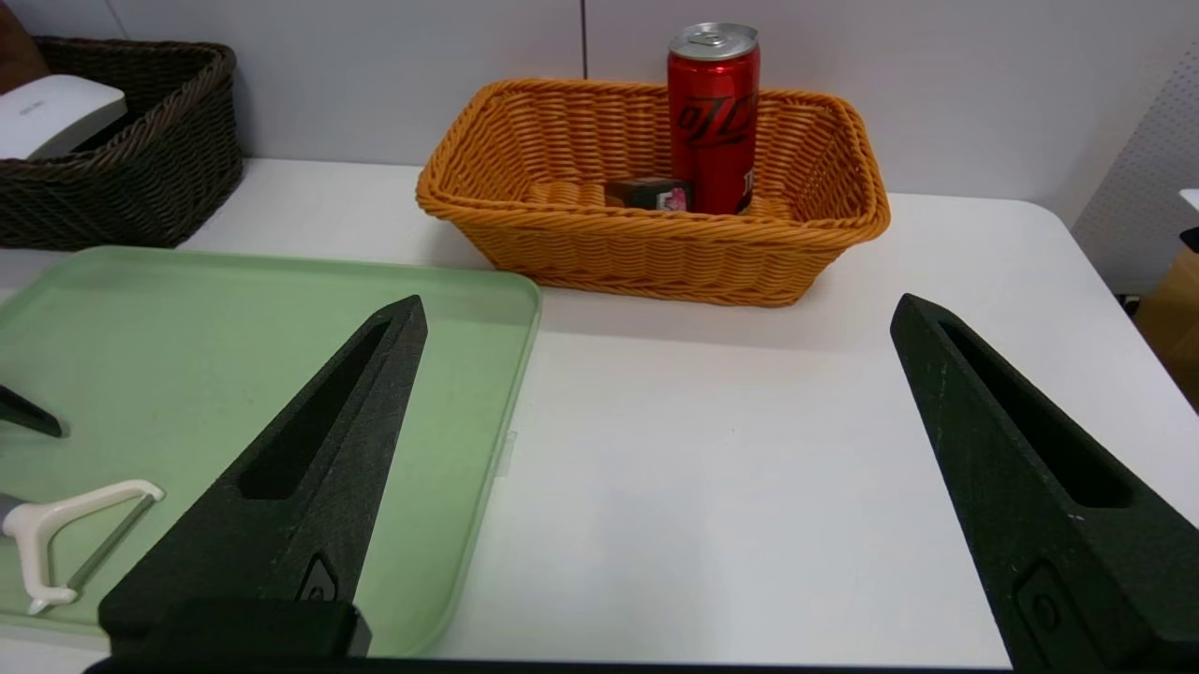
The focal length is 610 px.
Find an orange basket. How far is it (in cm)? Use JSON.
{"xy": [547, 137], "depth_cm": 51.3}
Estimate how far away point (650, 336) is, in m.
0.412
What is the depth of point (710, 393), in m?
0.374
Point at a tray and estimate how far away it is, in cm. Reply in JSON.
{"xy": [164, 343], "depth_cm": 40.9}
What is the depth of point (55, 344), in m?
0.408
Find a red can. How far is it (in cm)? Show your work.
Location: (714, 59)
Endpoints: (671, 118), (756, 118)
Size in pixels = 756 - 671 = 85 px
Real size ≈ 5.3 cm
Depth = focal length × real size / size in pixels = 610 × 5.3 / 85 = 38.0 cm
